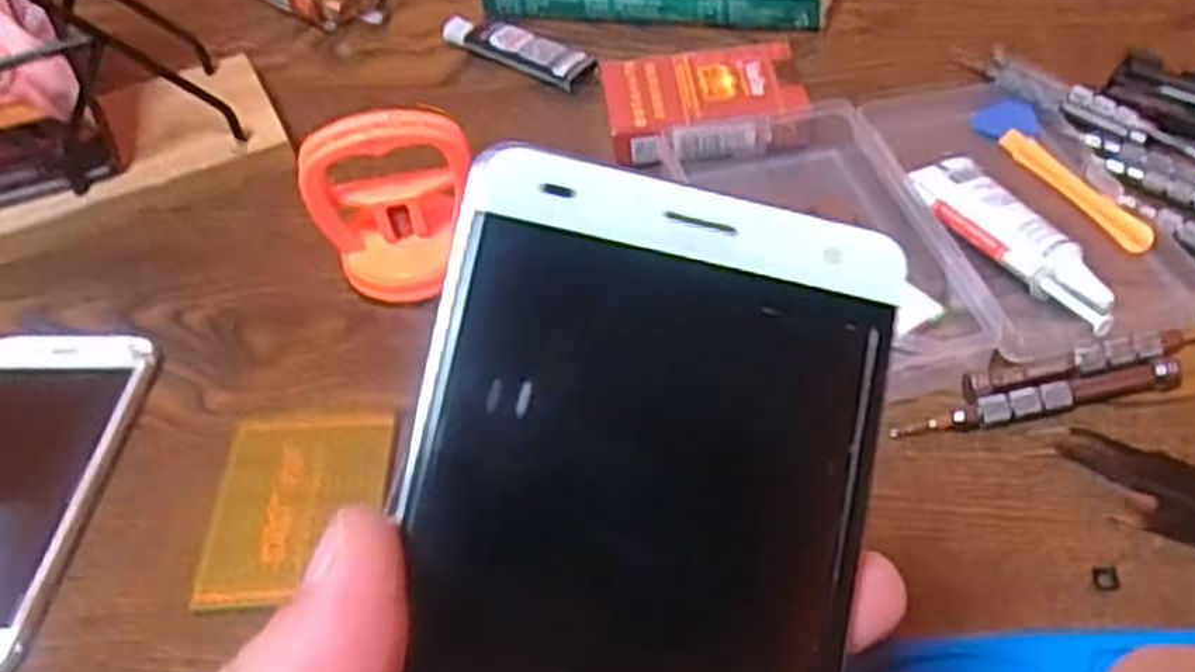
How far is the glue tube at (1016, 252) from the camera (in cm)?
41.8
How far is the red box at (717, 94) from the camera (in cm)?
47.8
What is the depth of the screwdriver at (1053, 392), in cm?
37.8
